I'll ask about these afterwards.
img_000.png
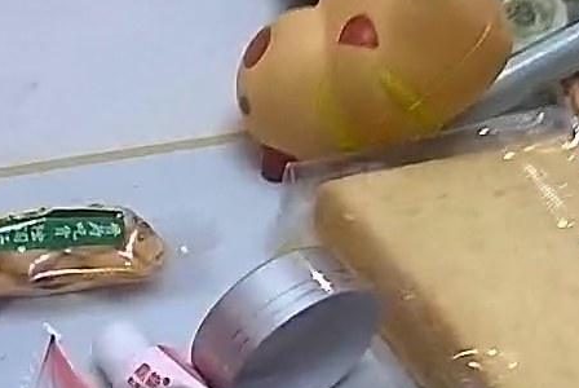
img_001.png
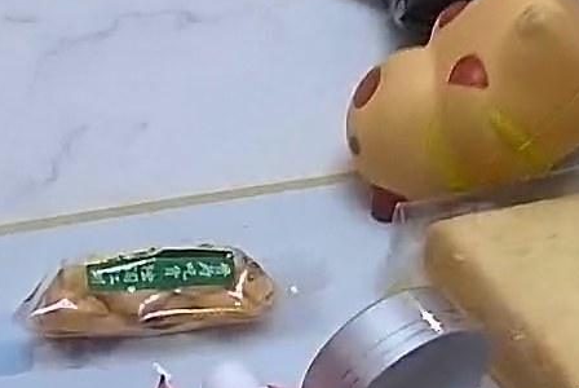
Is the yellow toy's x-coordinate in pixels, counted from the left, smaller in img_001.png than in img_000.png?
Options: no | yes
no

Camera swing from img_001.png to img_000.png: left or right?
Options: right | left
right

